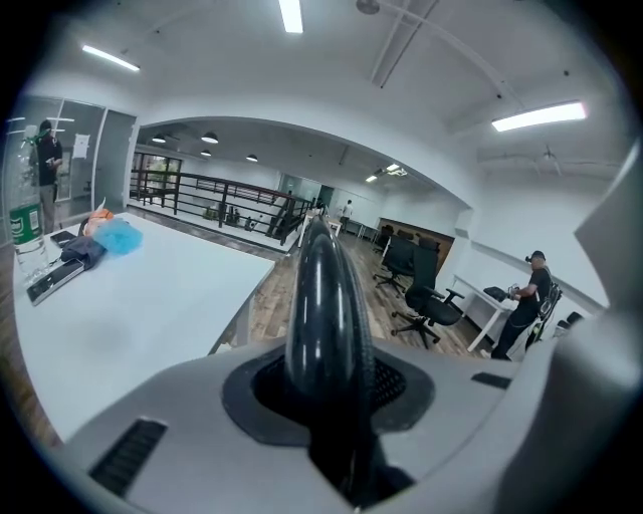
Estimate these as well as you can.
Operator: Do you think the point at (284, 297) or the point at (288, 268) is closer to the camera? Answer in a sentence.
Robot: The point at (284, 297) sits closer.
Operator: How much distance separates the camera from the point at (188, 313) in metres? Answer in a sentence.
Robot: The depth is 0.23 m.
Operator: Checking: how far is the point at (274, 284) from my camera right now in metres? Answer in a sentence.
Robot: It's about 1.75 m away.
